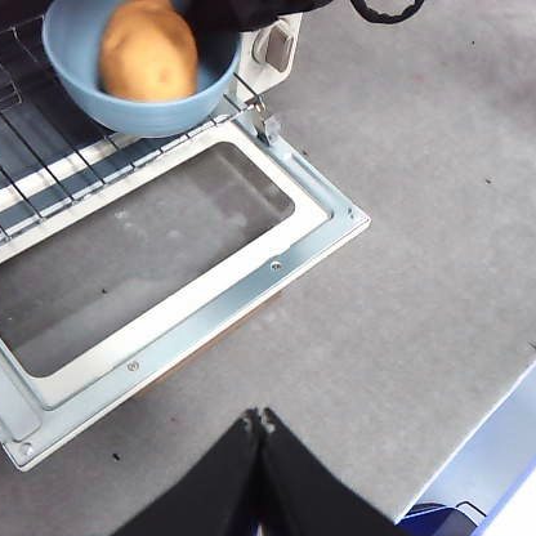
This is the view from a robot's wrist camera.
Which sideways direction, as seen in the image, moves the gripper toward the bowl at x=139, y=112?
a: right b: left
b
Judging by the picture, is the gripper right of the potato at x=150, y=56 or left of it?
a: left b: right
b
